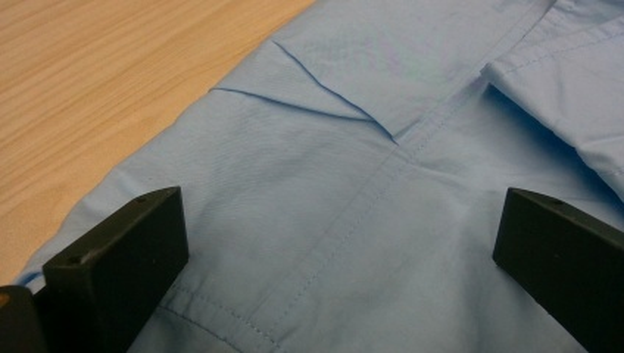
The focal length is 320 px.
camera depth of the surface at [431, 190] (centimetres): 9.5
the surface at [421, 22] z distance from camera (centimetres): 13.7
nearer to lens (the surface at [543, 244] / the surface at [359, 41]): surface at [543, 244]
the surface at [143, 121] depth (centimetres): 12.3
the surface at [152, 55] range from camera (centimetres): 14.0
